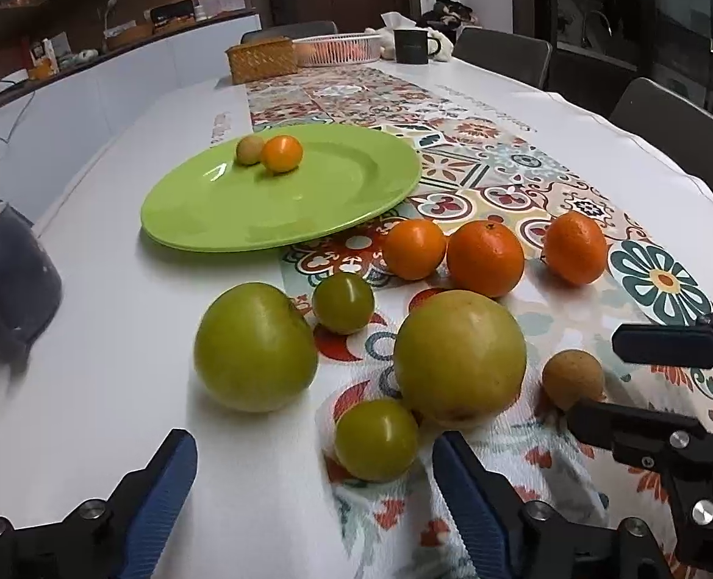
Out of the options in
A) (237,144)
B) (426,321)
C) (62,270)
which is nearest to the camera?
(426,321)

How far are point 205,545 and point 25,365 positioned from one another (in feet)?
0.593

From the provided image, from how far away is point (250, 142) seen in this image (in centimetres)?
31.1

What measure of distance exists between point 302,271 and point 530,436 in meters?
0.146

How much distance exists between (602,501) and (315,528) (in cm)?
11.2

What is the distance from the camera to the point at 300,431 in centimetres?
13.9

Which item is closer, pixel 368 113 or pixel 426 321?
pixel 426 321

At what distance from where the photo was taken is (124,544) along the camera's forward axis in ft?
0.167

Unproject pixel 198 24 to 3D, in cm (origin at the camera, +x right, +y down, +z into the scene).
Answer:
(-71.5, -135.4, 140.0)

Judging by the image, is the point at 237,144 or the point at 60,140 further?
the point at 60,140

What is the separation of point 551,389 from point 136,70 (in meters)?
2.089

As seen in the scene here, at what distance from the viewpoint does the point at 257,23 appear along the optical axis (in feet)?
4.854

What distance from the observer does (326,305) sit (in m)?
0.162

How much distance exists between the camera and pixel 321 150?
33.3cm

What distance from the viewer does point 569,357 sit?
0.439ft

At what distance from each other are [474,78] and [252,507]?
834 mm

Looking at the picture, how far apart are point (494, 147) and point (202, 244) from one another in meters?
0.305

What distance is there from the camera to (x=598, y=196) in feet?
0.925

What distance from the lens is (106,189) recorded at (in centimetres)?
36.6

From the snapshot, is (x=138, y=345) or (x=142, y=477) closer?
(x=142, y=477)

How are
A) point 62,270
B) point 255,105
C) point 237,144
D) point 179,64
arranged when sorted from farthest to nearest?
1. point 179,64
2. point 255,105
3. point 237,144
4. point 62,270

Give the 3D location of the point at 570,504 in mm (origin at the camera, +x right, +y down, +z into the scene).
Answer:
(84, 77, 107)

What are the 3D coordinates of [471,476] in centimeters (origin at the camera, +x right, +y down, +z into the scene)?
(3.0, 4.6, 8.3)
